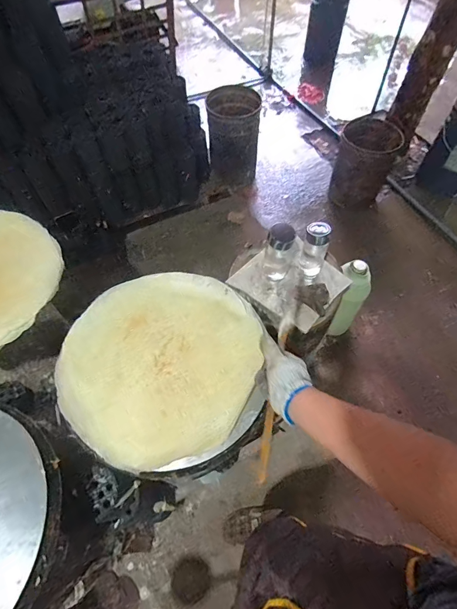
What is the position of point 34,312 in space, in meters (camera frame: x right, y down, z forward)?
(-0.388, 0.017, 0.700)

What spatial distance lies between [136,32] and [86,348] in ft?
7.407

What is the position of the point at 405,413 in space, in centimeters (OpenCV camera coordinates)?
(71.9, 44.3, 141.6)

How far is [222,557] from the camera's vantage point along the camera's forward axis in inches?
46.24

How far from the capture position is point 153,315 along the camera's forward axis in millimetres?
708

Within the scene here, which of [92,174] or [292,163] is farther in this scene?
[292,163]

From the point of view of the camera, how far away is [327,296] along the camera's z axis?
1.092m

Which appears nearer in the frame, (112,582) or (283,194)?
(112,582)

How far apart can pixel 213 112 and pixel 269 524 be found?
6.400ft

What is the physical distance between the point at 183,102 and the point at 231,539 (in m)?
1.871

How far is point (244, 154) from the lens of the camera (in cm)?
209.4

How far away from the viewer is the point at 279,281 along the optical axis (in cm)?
113.3

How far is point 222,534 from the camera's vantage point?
3.886 ft

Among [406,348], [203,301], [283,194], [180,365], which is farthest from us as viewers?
[283,194]

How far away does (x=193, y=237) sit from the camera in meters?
2.021

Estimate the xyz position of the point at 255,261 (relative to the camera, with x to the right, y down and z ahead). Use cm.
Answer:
(9.3, -15.0, 121.3)

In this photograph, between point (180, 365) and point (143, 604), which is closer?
point (180, 365)

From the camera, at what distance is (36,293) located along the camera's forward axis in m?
0.730

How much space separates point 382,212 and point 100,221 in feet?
5.181

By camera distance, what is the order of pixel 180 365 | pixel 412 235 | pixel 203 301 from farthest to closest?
1. pixel 412 235
2. pixel 203 301
3. pixel 180 365

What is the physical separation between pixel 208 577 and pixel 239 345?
949mm

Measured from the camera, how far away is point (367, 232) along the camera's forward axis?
2001 mm

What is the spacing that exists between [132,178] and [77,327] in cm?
123.9
